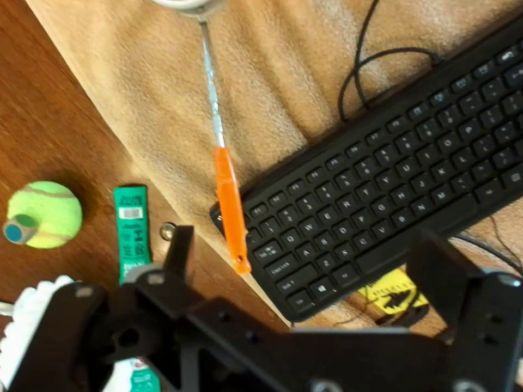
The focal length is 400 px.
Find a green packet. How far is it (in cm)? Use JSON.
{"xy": [130, 195], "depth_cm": 39.1}
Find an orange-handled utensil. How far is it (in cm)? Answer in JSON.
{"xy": [227, 184], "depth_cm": 32.0}
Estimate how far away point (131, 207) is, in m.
0.39
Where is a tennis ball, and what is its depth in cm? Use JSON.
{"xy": [45, 213], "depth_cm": 35.3}
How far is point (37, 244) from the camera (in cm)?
36.3
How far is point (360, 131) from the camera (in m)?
0.33
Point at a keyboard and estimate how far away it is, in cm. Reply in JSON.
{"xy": [459, 143], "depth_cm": 32.3}
